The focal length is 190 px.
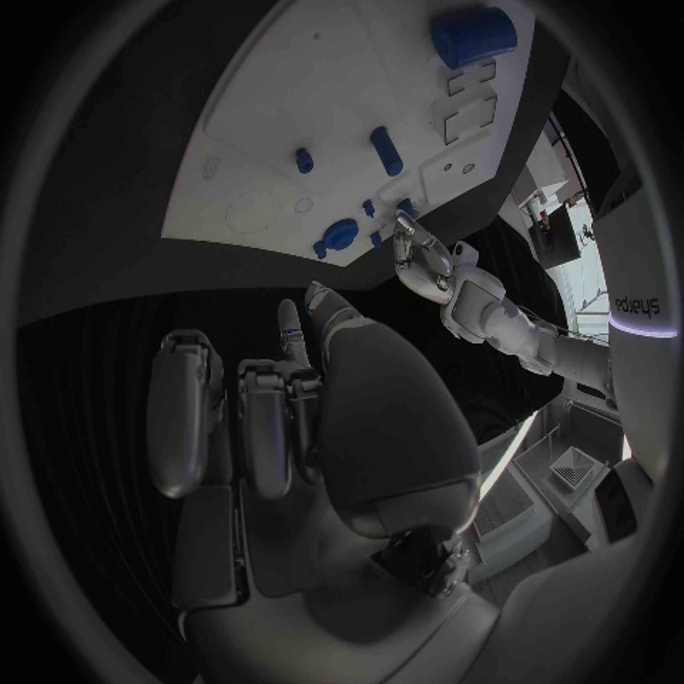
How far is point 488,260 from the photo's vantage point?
106.2cm

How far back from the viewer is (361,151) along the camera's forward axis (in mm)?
148

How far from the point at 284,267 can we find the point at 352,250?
154 millimetres

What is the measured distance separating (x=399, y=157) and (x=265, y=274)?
0.943 ft

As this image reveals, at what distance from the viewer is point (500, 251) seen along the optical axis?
1046mm

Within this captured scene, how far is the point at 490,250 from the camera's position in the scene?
1.055 meters

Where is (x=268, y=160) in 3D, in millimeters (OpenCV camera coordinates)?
(-55, -118, 122)

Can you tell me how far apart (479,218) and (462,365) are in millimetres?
794

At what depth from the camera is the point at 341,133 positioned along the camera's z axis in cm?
12.3

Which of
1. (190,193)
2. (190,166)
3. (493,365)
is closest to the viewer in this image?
(190,166)

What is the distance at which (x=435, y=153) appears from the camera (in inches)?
7.24

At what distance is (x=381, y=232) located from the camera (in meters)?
0.367

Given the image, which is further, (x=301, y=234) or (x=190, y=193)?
(x=301, y=234)

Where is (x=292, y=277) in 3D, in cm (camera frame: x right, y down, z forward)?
(-9.9, -11.8, 41.7)

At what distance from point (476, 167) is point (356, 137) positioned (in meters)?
0.243

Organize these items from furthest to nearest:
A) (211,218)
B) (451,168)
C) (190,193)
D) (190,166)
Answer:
(451,168) → (211,218) → (190,193) → (190,166)

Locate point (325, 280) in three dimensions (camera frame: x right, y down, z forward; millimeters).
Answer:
(-32, -142, 534)

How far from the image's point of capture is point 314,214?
23.8 centimetres

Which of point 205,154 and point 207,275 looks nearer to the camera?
point 205,154

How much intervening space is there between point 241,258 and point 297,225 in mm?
95

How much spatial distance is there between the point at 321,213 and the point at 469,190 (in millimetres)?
319

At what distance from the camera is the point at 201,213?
14.6 centimetres

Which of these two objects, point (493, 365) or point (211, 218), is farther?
point (493, 365)
